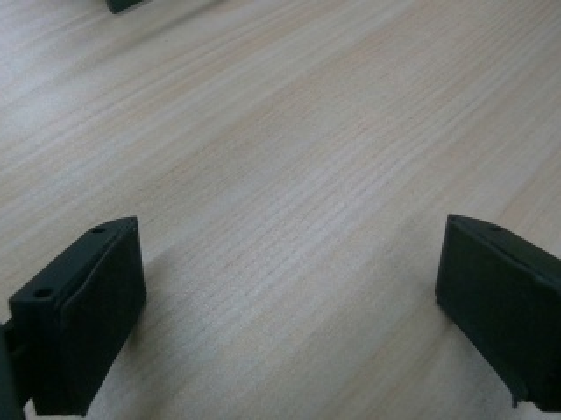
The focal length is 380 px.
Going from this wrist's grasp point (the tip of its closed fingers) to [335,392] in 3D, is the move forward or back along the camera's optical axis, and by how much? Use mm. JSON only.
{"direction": "back", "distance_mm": 20}

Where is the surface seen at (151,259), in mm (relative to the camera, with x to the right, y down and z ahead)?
(-37, 14, 106)

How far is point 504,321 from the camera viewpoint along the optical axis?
7.4cm

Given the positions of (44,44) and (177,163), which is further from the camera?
(44,44)

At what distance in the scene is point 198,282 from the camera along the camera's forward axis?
104 mm

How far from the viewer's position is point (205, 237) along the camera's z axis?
0.362ft

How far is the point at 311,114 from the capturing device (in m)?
0.135

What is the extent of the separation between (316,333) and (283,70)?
0.318 feet

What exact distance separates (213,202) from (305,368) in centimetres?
5.4

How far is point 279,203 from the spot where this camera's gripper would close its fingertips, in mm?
10

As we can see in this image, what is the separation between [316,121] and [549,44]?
0.107 metres

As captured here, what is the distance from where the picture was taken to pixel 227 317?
3.93 inches

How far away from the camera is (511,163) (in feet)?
0.423

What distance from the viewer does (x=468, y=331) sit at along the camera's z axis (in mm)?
83

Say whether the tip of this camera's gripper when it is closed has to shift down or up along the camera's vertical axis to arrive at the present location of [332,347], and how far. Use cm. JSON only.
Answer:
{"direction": "down", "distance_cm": 2.9}

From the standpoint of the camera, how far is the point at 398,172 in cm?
12.5

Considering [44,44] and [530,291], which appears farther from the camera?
[44,44]

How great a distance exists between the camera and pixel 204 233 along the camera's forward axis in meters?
0.111

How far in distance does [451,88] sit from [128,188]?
12.1cm

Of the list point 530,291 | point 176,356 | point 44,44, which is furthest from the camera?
point 44,44

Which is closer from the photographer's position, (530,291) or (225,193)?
(530,291)

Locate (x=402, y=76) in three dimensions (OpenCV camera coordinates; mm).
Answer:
(46, -51, 146)

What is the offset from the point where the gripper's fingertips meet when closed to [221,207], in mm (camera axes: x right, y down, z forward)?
(-22, -7, 2)

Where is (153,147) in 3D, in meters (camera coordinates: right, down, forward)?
(-0.042, -0.021, 0.124)

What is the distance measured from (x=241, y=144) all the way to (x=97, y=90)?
0.059 m

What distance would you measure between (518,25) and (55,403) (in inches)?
8.08

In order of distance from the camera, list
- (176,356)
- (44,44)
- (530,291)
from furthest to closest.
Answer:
(44,44) → (176,356) → (530,291)
